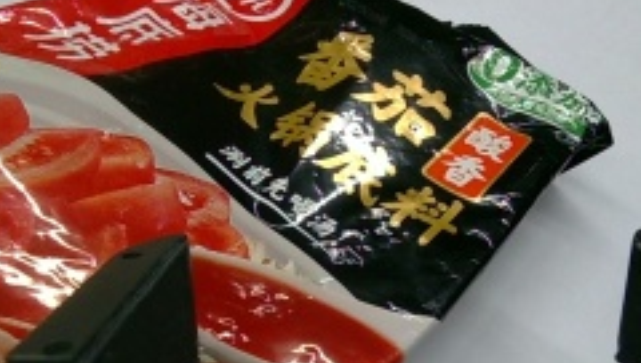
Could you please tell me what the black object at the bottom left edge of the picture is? A gripper finger
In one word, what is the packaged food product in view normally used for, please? Cooking
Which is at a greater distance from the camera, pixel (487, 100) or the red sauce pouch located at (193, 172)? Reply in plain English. Of pixel (487, 100) and the red sauce pouch located at (193, 172), the more distant from the viewpoint is pixel (487, 100).
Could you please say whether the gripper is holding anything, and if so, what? The gripper does not appear to be holding anything, as its fingers are wide apart.
